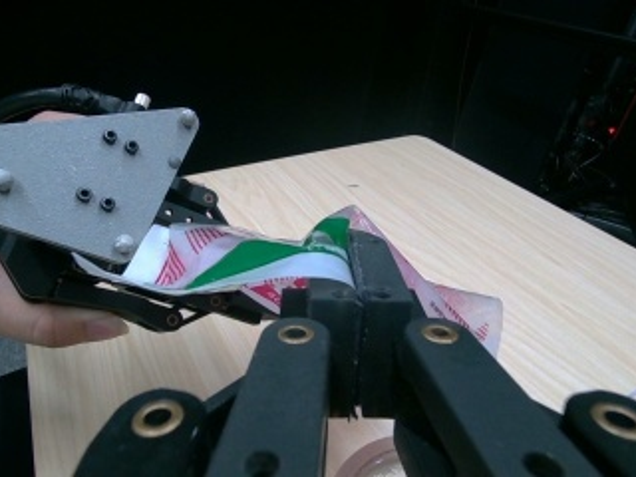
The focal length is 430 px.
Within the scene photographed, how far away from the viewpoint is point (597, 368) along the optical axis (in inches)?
13.72

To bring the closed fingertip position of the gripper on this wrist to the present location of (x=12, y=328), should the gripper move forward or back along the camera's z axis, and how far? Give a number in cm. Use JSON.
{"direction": "forward", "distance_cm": 6.5}

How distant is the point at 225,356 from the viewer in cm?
32.7

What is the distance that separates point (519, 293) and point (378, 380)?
384 millimetres

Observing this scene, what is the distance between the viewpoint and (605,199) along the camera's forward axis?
1.82m

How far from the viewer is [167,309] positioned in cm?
19.0

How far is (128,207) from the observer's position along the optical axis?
132 mm

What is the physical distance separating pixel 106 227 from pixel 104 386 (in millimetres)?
219

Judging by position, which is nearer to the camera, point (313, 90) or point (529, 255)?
point (529, 255)

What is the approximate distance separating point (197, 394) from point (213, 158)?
1.17m

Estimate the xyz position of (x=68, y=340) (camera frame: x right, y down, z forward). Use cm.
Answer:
(-10.6, 4.4, 18.0)

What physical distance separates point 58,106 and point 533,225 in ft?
1.68

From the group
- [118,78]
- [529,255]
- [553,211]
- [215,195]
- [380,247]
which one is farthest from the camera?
[118,78]

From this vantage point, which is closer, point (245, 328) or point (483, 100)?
point (245, 328)

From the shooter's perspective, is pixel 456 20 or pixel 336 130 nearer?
pixel 456 20

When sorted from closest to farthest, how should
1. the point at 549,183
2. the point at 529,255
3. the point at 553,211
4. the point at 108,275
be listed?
1. the point at 108,275
2. the point at 529,255
3. the point at 553,211
4. the point at 549,183

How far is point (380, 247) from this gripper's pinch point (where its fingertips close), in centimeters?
1.1

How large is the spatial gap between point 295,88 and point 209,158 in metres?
0.36

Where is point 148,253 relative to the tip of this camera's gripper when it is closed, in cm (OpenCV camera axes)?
(-7.6, 0.0, 6.5)

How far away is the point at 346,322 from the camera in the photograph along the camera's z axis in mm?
80

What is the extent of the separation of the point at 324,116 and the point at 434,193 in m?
1.05

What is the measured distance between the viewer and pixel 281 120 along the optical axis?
145.2cm

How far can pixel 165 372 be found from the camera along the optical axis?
0.31 m

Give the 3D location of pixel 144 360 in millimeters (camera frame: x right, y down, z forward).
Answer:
(-130, 91, 317)

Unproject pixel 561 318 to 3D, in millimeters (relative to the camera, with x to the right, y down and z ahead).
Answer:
(219, 73, 394)

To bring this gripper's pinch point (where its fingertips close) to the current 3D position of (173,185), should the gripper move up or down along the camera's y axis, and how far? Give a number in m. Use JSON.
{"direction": "up", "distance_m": 0.031}

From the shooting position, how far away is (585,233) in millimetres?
518
